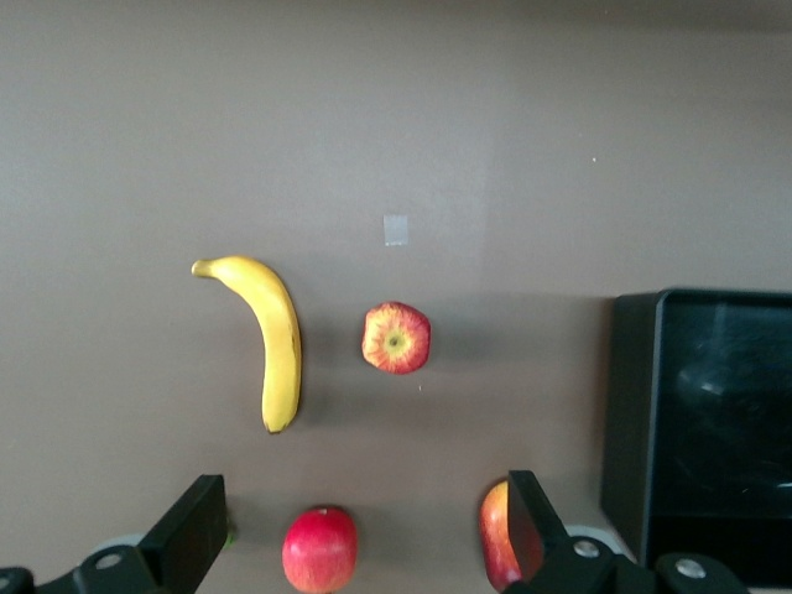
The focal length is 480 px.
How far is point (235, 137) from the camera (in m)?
0.479
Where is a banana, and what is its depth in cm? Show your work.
Location: (251, 279)
Endpoints: (227, 256), (297, 405)
Span in the image = √((297 - 227)² + (405 - 256)²) = 165 px
Physical span ≈ 16.5 cm
Distance = focal length · physical span / span in the image = 480 · 16.5 / 165 = 48.0 cm
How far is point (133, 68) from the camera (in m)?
0.469
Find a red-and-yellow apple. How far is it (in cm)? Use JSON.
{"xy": [501, 566], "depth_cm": 47.8}
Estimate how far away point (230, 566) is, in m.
0.525
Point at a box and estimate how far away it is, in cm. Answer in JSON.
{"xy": [697, 458], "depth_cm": 52.2}
